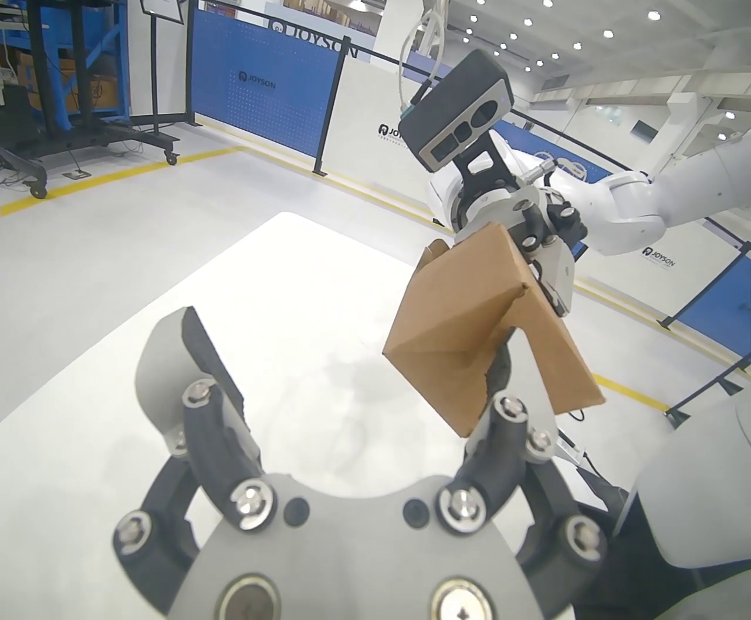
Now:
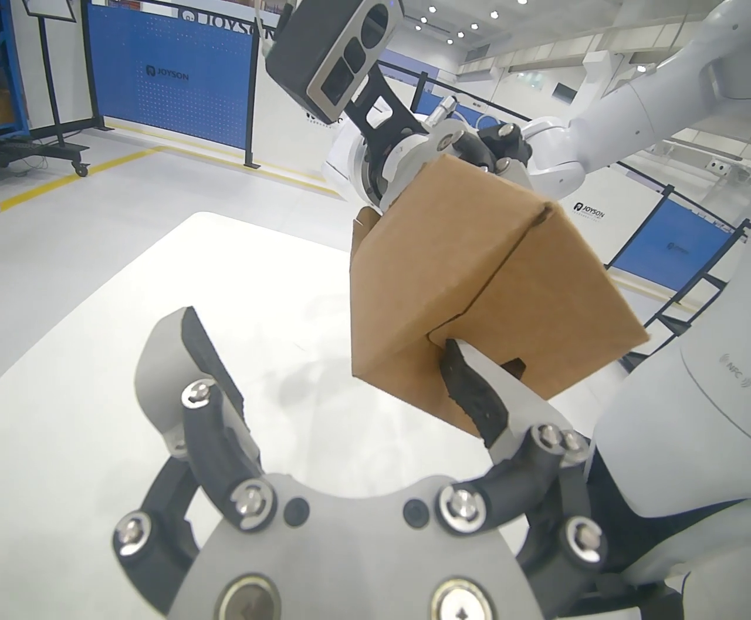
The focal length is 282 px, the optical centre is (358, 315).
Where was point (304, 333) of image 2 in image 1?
[368, 335]
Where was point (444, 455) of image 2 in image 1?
hidden
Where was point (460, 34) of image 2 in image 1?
[539, 62]
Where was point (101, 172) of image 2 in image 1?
[188, 164]
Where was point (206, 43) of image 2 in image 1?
[294, 55]
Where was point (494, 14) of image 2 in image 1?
[577, 45]
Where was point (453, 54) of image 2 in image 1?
[529, 82]
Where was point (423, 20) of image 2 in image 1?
[503, 46]
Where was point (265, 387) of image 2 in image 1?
[333, 376]
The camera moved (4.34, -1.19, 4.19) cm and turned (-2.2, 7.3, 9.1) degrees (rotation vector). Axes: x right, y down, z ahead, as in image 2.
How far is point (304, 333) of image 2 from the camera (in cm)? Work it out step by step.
Same point in image 1: (368, 335)
Lens distortion: small
With the camera's turn undone = (368, 335) rotated by (2.2, -7.3, -9.1) degrees = (334, 325)
Shift in x = 334 - 304 = 30 px
Pixels from centre = 334 - 358 = -24 px
Depth = (focal length · move right - pixels from centre · move ahead) / shift = (282 · 4.34 - (-24) · 4.19) / 30 = (1223.88 - (-100.56)) / 30 = 1324.44 / 30 = 44.1 cm
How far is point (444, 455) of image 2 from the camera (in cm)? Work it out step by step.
Same point in image 1: hidden, so can't triangulate
Estimated depth ≈ 35.2 cm
